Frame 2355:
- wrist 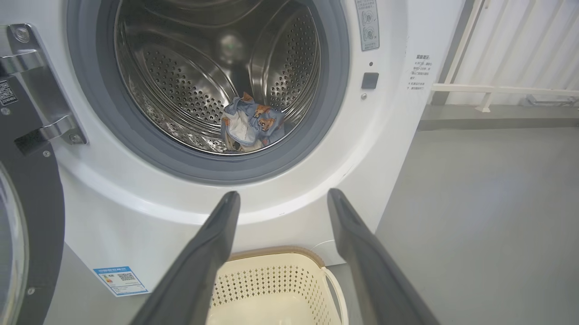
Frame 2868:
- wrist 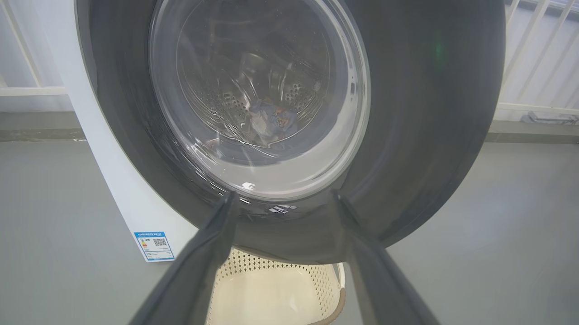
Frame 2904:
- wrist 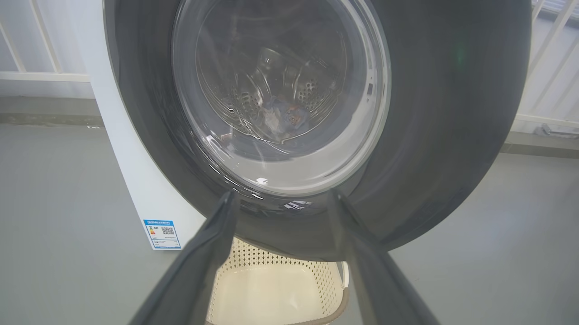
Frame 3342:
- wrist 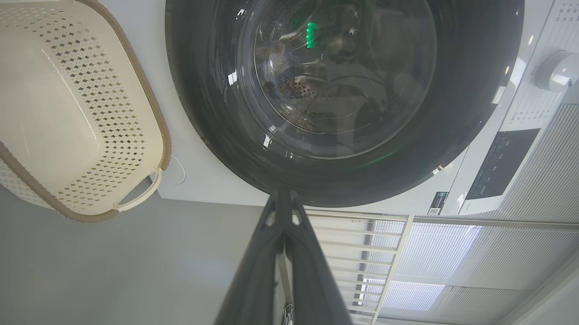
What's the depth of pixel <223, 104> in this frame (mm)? 352mm
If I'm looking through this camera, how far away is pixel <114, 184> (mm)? 368mm
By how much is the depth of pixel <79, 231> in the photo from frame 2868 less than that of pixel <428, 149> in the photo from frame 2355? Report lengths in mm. 484mm
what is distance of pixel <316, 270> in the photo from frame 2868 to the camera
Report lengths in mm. 514mm
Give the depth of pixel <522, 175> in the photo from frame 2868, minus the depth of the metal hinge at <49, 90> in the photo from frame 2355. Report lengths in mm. 803mm
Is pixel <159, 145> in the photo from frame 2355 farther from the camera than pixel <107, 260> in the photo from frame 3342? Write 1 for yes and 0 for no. 0
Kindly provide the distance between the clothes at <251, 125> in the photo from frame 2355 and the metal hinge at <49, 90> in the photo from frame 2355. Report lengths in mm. 292mm
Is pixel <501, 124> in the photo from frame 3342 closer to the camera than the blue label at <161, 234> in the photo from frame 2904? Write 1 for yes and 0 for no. 1
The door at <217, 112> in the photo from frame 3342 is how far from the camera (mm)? 354mm
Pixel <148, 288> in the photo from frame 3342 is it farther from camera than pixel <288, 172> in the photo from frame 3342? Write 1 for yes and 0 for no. 1
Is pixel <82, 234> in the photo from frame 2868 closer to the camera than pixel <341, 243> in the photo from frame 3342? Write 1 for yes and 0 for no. 1
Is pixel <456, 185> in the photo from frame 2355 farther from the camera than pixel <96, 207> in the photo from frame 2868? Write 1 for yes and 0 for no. 1
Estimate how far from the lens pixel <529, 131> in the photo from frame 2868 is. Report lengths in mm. 1248mm
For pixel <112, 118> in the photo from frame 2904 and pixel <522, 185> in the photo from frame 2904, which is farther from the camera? pixel <522, 185> in the photo from frame 2904
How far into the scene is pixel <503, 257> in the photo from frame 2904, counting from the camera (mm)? 644mm
